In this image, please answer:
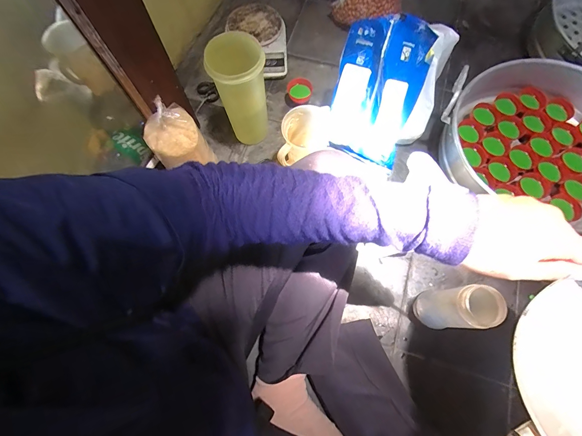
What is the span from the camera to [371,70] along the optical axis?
55.1 cm

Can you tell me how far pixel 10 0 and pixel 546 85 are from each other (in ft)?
3.350

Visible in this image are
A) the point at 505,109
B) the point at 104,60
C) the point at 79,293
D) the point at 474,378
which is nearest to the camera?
the point at 79,293

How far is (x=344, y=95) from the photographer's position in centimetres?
58.7

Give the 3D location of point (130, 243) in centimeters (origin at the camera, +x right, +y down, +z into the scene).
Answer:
(-11.3, 1.8, 21.2)

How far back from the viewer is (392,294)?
0.561 m

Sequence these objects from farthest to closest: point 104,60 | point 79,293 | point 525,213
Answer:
point 104,60 > point 525,213 > point 79,293

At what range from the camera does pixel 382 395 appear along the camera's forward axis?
43.7cm

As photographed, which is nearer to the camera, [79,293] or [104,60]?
[79,293]

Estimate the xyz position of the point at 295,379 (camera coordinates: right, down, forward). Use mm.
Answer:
(7, 251, 466)

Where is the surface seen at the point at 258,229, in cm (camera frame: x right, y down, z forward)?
(-3.0, 1.1, 27.7)

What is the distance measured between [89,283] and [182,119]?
0.381 metres

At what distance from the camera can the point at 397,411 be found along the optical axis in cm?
42.5

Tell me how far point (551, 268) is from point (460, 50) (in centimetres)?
67.4

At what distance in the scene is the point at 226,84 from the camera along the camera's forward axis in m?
0.488

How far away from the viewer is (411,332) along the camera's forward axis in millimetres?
546

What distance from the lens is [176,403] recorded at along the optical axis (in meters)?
0.222

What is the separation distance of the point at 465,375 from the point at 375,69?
55.7cm

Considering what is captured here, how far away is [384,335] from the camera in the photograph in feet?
1.786

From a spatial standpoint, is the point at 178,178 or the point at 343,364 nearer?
the point at 178,178

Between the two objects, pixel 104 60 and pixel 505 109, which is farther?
pixel 505 109

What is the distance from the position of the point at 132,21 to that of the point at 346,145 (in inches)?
16.41

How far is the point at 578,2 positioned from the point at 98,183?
1097 mm
